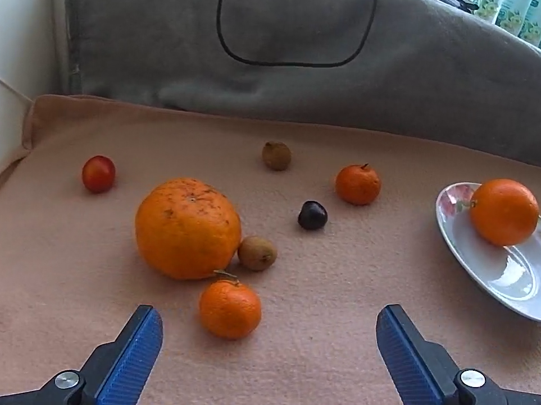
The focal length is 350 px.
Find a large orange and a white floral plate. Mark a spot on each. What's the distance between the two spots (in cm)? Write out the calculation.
Large orange: at (187, 226), depth ≈ 20.3 cm
White floral plate: at (533, 276), depth ≈ 26.4 cm
Difference in the image plane ≈ 31.4 cm
Depth difference = 26.4 − 20.3 = 6.1 cm
Straight-line distance = √(difference in the image plane² + depth difference²) = √(31.4² + 6.1²) = 32.0 cm
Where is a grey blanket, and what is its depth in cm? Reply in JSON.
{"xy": [440, 74], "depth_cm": 33.5}
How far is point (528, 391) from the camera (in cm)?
17.8
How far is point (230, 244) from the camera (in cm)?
22.0
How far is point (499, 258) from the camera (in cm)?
28.1
